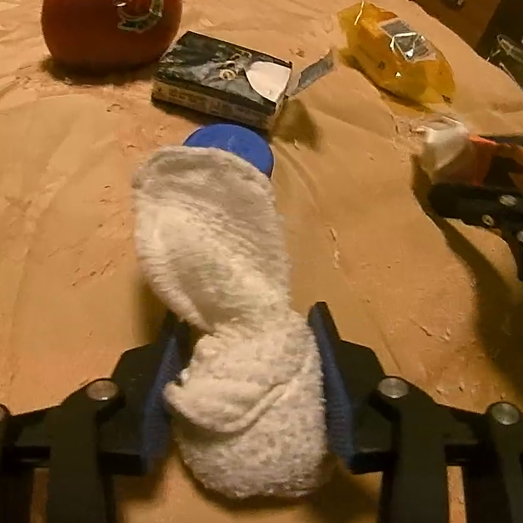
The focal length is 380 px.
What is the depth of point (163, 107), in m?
0.172
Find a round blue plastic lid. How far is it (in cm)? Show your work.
Location: (230, 138)
Edge pixels: (197, 130), (273, 158)
Span in pixels = sqrt((273 - 197)^2 + (158 - 130)^2) = 81 px
Actual span: about 3.4 cm
Distance = focal length * actual span / span in pixels = 380 * 3.4 / 81 = 16.0 cm
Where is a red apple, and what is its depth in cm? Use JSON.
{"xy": [112, 11], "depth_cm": 14.9}
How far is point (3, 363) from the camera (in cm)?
9.3
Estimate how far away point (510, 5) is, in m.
0.800
